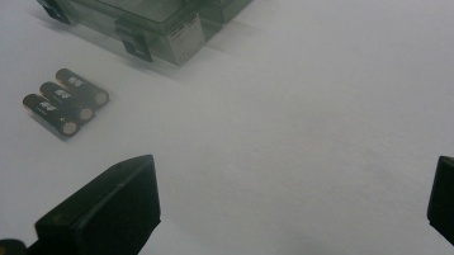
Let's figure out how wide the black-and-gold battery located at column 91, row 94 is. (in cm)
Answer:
1.6cm
